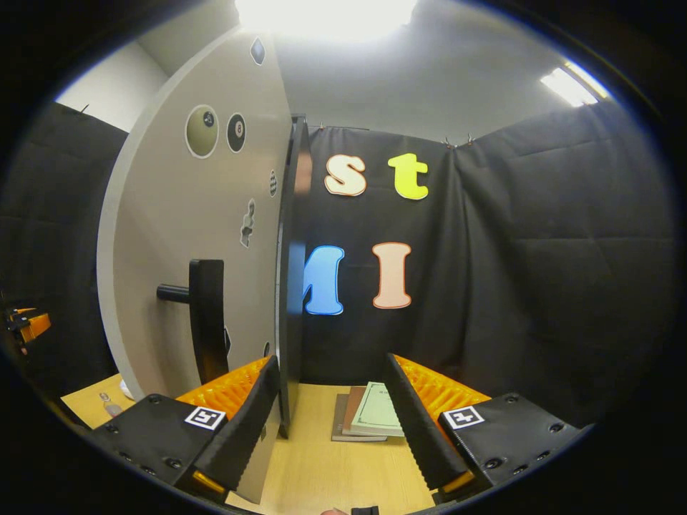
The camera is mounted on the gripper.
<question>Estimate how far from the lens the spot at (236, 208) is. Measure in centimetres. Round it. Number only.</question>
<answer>21</answer>
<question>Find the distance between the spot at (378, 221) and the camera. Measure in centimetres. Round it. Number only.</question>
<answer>91</answer>
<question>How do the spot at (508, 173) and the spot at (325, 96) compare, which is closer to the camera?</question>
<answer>spot at (508, 173)</answer>
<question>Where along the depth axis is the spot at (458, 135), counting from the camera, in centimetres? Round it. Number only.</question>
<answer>102</answer>
